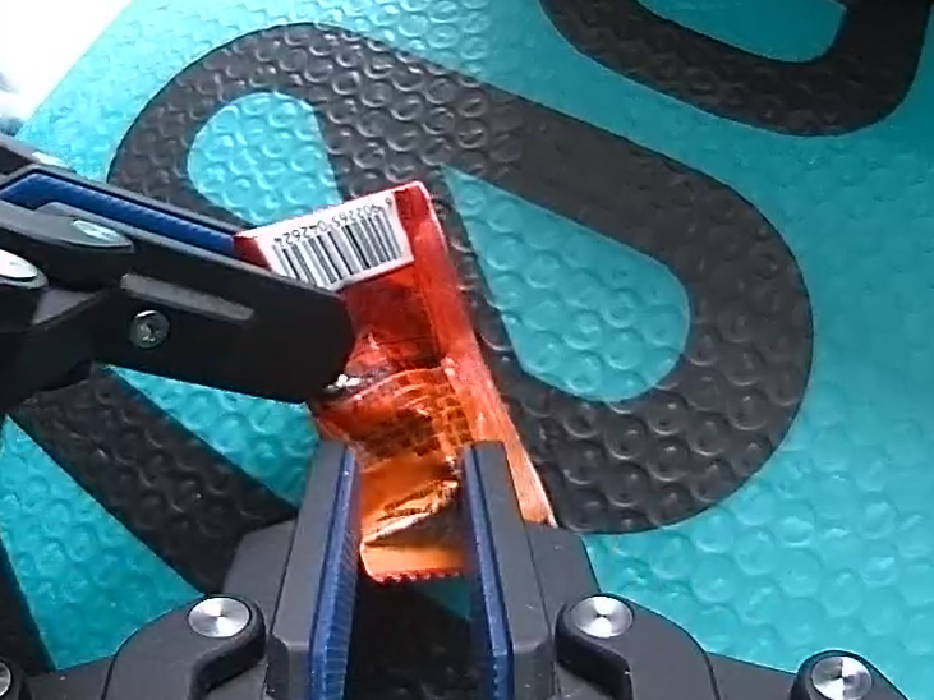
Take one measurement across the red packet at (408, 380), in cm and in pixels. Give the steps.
Physical size ≈ 3.0 cm
Opposite edges: (314, 417), (481, 352)
Size in pixels = √((481 - 314)² + (417 - 352)²) = 179 px
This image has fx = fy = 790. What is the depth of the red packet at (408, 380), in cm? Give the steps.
Depth = focal length · physical size / size in pixels = 790 · 3.0 / 179 = 13.2 cm
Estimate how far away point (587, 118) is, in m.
0.171
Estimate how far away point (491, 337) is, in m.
0.150
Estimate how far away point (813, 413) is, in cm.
12.9
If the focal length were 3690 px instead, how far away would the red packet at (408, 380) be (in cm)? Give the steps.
Depth = focal length · physical size / size in pixels = 3690 · 3.0 / 179 = 61.8 cm
